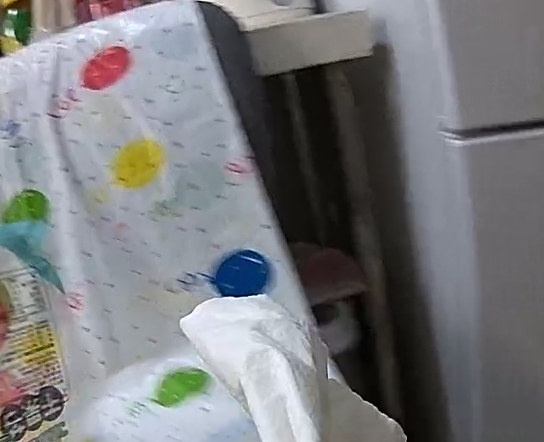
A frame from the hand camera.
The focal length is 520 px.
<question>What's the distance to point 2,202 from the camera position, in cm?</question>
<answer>45.9</answer>
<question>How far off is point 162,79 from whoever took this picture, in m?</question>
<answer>0.459</answer>
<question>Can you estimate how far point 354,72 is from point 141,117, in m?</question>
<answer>0.270</answer>
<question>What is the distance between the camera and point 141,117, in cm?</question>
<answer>46.0</answer>
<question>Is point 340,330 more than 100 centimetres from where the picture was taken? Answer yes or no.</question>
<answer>No</answer>
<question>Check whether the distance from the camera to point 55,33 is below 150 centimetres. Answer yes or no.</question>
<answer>Yes</answer>
